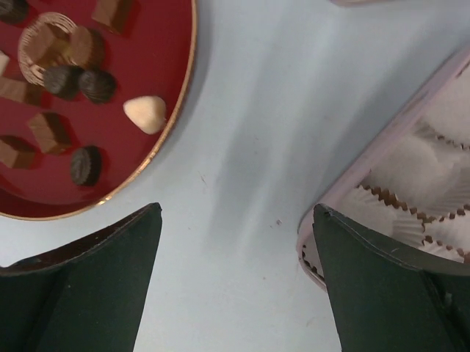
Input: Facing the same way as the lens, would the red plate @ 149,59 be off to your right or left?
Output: Left.
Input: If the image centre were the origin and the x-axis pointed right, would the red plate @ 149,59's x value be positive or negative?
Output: Negative.
